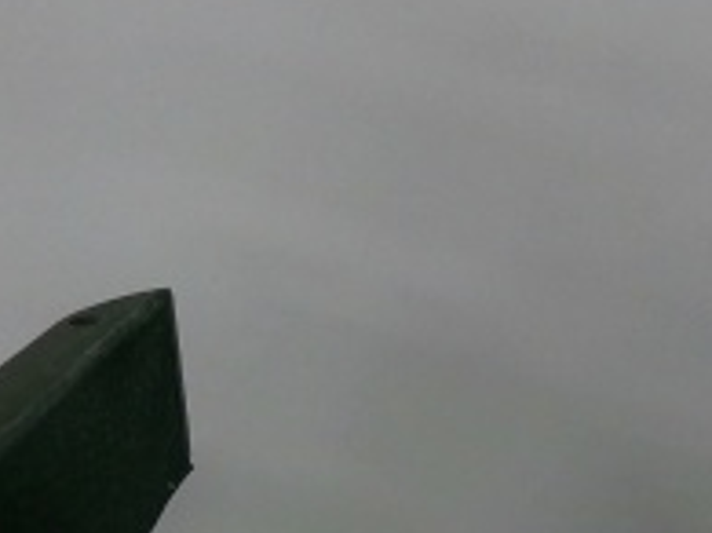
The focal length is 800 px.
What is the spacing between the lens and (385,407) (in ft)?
0.420

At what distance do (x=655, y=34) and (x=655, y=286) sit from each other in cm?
6.0

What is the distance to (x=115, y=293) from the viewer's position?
138mm

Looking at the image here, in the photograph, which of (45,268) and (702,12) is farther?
(702,12)

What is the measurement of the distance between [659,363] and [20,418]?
100mm

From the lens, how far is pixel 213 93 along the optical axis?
0.510 feet

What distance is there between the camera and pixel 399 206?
5.67 inches

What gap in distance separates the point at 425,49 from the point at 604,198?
0.156ft

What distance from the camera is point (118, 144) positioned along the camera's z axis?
151 millimetres

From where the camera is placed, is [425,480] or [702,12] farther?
[702,12]

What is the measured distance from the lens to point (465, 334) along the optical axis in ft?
0.437

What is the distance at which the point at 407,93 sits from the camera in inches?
6.11

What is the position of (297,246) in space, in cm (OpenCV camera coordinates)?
(-1.0, -0.4, 14.1)

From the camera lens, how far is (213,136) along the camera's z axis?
15.1 cm

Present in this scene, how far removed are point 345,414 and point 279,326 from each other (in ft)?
0.061

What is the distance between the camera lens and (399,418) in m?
0.127

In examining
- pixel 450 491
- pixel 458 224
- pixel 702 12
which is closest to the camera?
pixel 450 491

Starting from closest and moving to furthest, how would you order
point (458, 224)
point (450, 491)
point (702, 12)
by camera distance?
point (450, 491) → point (458, 224) → point (702, 12)

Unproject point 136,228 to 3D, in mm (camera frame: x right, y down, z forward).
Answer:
(-37, -7, 143)

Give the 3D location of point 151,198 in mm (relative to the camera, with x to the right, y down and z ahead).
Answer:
(-35, -12, 146)

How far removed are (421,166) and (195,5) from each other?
58 mm

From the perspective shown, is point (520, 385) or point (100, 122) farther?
point (100, 122)
